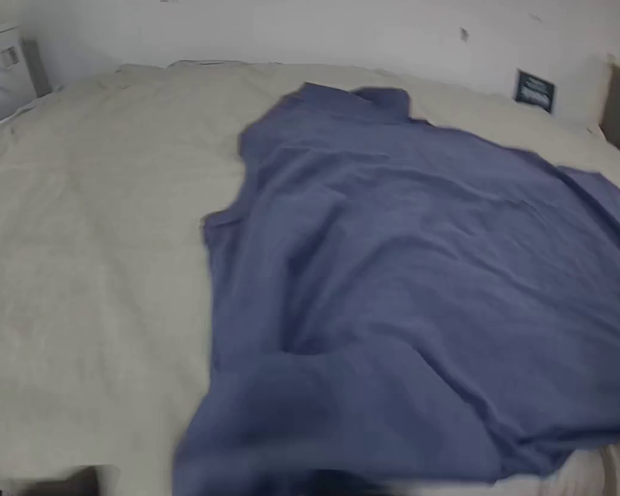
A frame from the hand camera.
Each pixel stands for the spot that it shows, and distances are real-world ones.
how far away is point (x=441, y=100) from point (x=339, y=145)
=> 480 mm.
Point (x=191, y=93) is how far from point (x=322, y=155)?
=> 414 mm.
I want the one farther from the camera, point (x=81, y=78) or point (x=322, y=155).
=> Point (x=81, y=78).
